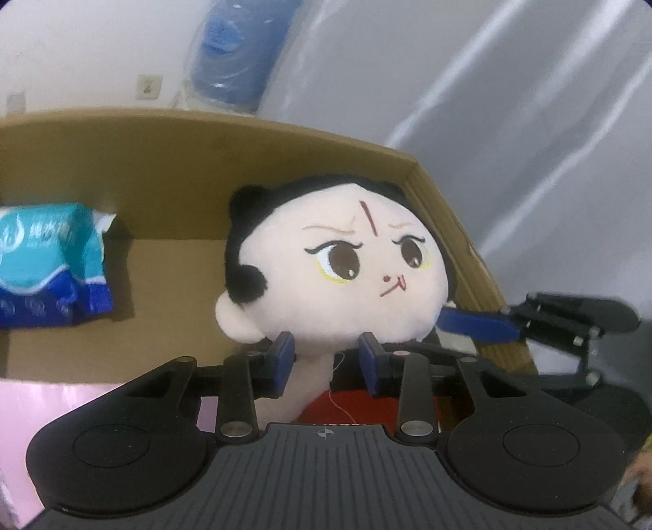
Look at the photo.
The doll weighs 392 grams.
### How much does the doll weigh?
392 grams

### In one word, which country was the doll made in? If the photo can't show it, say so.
unknown

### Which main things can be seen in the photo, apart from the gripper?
doll, cardboard box, blue packet, wall socket

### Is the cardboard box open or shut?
open

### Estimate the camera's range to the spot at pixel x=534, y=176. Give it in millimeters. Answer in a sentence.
I'd estimate 296 mm.

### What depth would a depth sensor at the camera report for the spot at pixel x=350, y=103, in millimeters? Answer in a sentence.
It's 395 mm away.

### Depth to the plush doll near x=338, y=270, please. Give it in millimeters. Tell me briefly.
Somewhere near 156 mm.

